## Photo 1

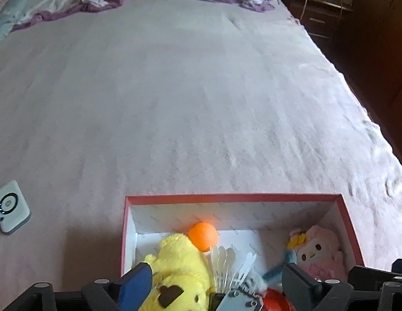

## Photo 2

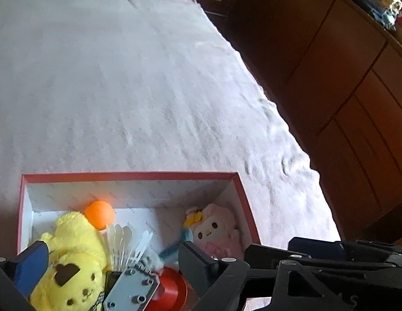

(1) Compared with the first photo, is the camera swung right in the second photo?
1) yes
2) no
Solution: 1
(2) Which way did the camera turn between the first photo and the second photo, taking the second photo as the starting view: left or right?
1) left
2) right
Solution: 1
